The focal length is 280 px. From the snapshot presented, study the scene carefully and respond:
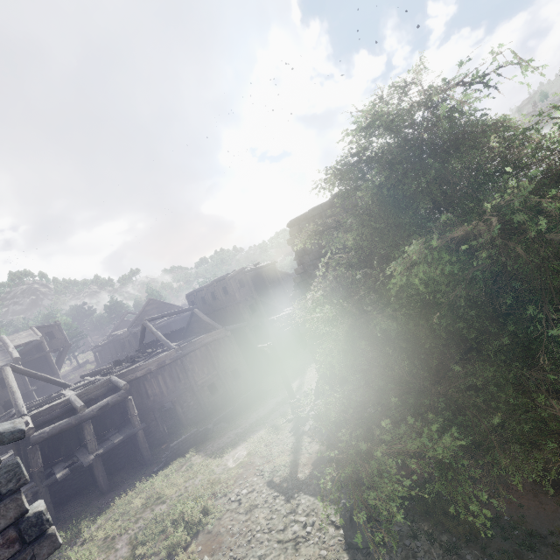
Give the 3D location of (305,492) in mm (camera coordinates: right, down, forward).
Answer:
(969, 7969, 10516)

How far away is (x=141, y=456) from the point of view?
17312 mm

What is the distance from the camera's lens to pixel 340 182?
728 cm

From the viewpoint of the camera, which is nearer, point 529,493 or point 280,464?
point 529,493

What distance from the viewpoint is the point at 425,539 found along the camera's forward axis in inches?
297

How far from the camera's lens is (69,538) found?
1149 centimetres

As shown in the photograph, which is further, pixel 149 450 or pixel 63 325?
pixel 63 325

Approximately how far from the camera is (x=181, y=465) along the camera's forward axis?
15.3 meters

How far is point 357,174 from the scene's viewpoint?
673 centimetres

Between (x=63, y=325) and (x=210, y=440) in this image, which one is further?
(x=63, y=325)

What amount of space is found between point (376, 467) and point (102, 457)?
65.3 ft

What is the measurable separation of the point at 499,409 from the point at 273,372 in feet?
80.4

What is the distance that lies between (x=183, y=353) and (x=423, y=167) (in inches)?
841

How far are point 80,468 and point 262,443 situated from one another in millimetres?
11053

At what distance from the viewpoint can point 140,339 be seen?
86.9ft

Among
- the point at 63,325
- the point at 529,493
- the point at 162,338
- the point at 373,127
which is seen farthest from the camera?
the point at 63,325

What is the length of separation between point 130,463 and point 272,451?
34.1 feet

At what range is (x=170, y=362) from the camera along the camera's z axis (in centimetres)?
2128

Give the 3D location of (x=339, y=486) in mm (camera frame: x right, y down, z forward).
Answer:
(836, 2929, 3963)

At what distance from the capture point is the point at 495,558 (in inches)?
261

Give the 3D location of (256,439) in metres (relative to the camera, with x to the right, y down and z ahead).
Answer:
(-1.27, 8.74, 15.32)

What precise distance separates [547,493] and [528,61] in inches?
412

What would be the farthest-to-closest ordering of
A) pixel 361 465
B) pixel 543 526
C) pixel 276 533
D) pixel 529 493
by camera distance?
pixel 276 533 → pixel 529 493 → pixel 543 526 → pixel 361 465
